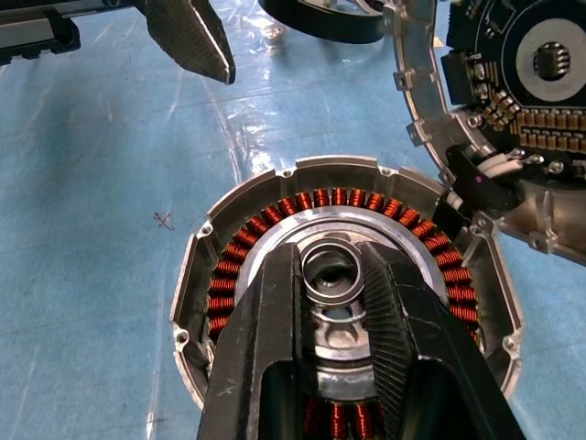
Question: For this image, determine the depth of point (276, 82). Use mm.
Answer: 210

Question: For this image, determine the depth of point (137, 181). Use mm.
Answer: 173

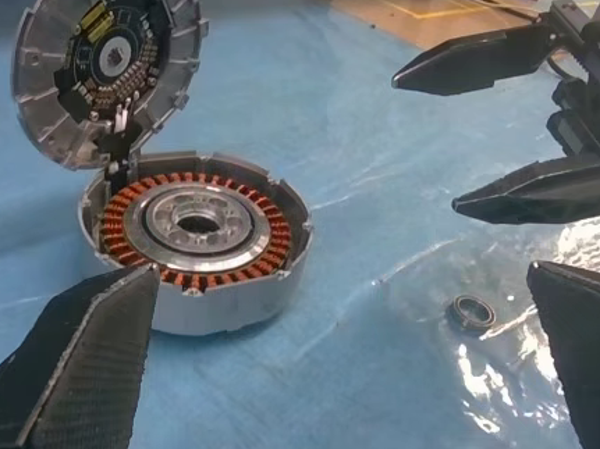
Question: For this image, determine the depth of point (212, 394). Use mm.
Answer: 190

Question: For this image, determine the depth of point (279, 435). Use mm.
Answer: 184

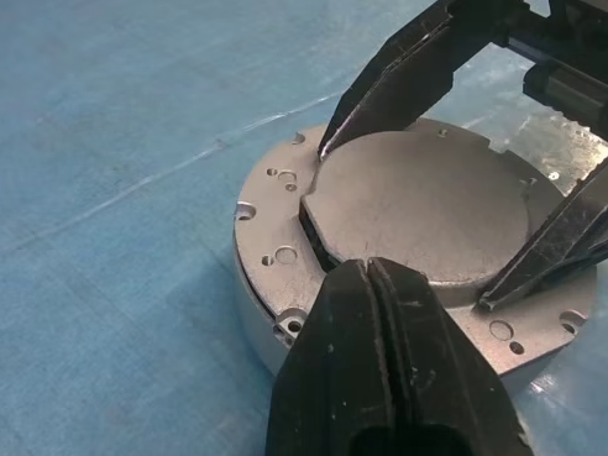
Question: For this image, determine the depth of point (114, 362). Use mm.
Answer: 133

Question: For this image, determine the depth of point (393, 241). Use mm.
Answer: 113

